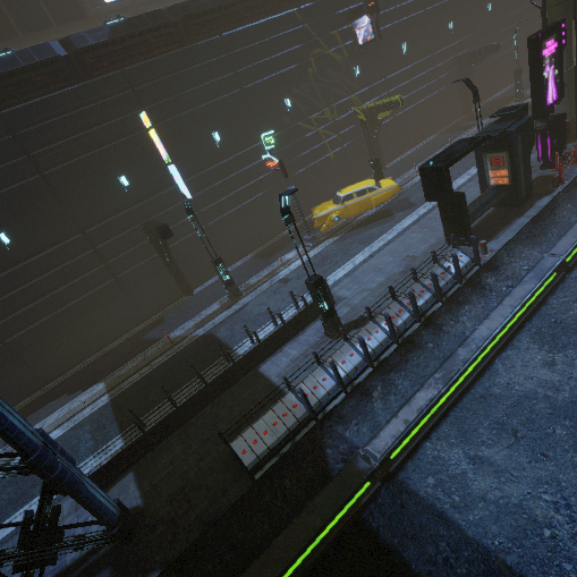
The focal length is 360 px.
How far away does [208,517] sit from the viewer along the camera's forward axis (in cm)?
920

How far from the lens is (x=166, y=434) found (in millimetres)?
12220

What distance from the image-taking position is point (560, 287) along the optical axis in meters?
12.5

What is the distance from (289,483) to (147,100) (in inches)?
767

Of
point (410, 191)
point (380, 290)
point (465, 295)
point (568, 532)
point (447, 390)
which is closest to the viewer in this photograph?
point (568, 532)

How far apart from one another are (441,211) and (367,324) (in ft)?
21.1

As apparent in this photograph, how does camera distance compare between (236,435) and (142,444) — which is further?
(142,444)

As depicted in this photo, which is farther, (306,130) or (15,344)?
(306,130)

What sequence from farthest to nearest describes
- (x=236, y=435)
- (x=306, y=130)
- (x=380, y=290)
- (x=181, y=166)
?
(x=306, y=130), (x=181, y=166), (x=380, y=290), (x=236, y=435)

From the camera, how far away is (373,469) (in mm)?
8919

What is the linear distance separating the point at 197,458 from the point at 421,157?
26103mm

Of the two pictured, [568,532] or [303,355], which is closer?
[568,532]

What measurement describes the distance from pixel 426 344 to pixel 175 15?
853 inches

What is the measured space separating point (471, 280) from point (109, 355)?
58.8 feet

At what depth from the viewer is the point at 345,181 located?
91.4 ft

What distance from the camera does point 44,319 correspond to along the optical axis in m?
18.8

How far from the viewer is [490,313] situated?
11758mm

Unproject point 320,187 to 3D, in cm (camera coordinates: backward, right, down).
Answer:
(-2670, 234, -742)

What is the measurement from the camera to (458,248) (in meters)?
13.7

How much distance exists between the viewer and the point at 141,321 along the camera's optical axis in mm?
21645

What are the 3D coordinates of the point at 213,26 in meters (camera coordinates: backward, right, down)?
(-21.05, -4.30, -15.07)

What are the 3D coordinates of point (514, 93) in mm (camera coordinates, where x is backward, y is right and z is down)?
(-33048, 20721, -17894)

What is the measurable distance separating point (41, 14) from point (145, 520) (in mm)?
35899
